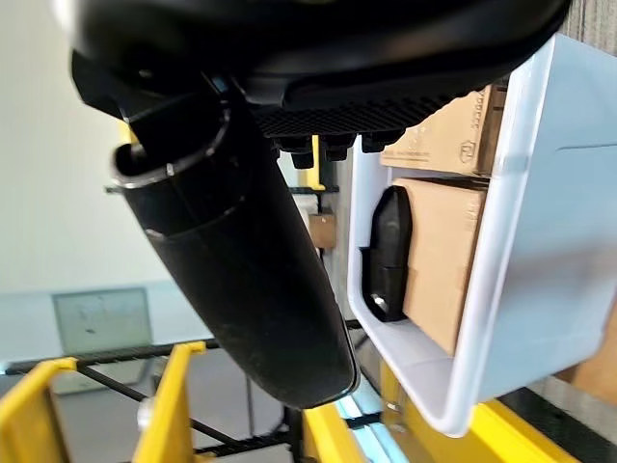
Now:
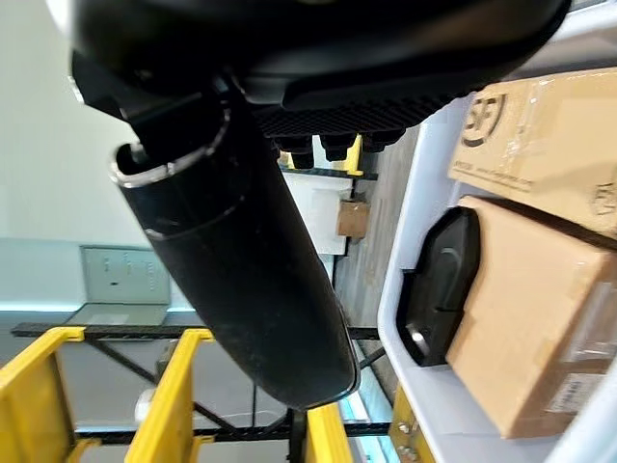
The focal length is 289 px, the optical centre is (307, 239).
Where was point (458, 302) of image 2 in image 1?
[402, 260]
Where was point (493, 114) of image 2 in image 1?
hidden
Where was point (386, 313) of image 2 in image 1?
[353, 286]
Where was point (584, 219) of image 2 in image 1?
[458, 168]
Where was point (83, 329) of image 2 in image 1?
[74, 359]
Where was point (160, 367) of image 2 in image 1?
[156, 382]
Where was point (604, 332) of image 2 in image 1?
hidden
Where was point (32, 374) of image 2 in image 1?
[28, 407]
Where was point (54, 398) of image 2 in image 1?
[50, 433]
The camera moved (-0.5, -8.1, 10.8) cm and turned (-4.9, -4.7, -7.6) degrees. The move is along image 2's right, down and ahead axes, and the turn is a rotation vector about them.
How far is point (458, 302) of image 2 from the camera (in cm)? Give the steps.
Match in image 1: (402, 260)
Lens distortion: small
Corrected for the turn = (402, 260) rotated by (4.9, 4.7, 7.6) degrees = (426, 250)
Disparity in y = 250 - 302 = -52 px
Pixels from centre = 250 - 239 = 11 px
Depth = (focal length * move down - pixels from centre * move ahead) / disparity = (289 * (-8.1) - 11 * 10.8) / (-52) = (-2340.9 - 118.8) / (-52) = -2459.7 / (-52) = 47.3 cm
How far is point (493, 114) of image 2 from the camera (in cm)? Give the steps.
Match in image 1: hidden, so can't triangulate
Estimated depth: about 37.9 cm
